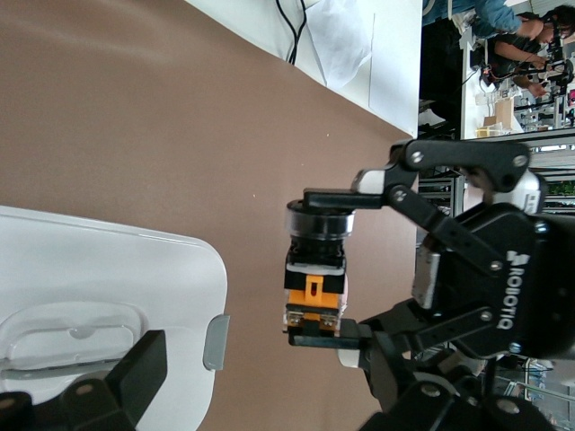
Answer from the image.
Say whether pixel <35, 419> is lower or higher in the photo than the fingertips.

lower

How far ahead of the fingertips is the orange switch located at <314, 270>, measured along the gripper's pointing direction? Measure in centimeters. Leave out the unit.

1.7

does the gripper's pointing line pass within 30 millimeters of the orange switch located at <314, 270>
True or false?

false

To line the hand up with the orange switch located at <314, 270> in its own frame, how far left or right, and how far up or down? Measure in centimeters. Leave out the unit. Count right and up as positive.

(2.3, 3.5)

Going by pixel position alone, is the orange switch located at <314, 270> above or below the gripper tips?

above

